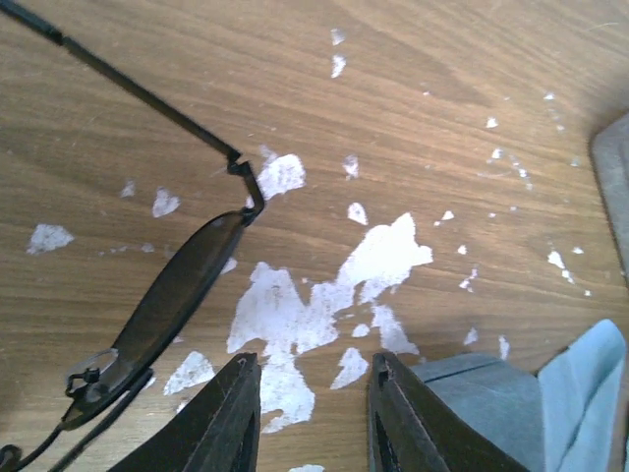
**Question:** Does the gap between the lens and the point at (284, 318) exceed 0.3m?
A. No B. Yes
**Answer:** A.

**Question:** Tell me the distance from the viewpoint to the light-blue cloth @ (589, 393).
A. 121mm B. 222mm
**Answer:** B.

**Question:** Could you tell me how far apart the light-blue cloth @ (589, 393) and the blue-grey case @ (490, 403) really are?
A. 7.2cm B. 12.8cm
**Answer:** B.

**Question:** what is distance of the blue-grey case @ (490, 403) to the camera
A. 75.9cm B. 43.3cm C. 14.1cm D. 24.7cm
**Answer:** C.

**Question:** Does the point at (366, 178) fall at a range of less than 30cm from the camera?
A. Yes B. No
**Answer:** A.

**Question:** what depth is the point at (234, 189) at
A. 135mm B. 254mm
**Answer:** A.

